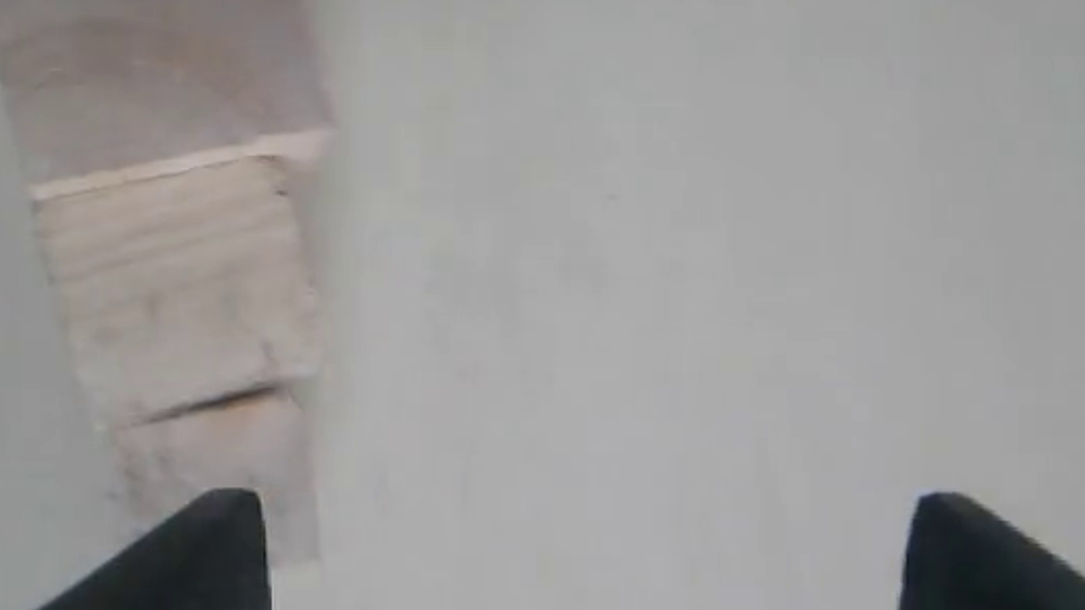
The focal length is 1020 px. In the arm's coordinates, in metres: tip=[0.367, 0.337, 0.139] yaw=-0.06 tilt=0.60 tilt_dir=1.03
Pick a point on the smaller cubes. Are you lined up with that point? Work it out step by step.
Smaller cubes: at (183, 289)
Where the gripper would land, going straight down: (381, 493)
Error right in the image ≈ -0.052 m
Error up in the image ≈ 0.044 m
Image right, in the arm's axes = (cos(yaw), sin(yaw)) = (cos(-0.06), sin(-0.06)) = (0.998, -0.060)
Image up, in the arm's axes = (-sin(yaw), cos(yaw)) = (0.060, 0.998)
Move = error right × image right + error up × image up = -0.052 × (0.998, -0.060) + 0.044 × (0.060, 0.998) = (-0.049, 0.047) m
New position = tip + move = (0.367, 0.337) + (-0.049, 0.047) = (0.318, 0.384) m
Length of the move = √((-0.049)² + 0.047²) = 0.068 m
Lined up (within 0.02 m)? 0.068 ≥ 0.02, so no
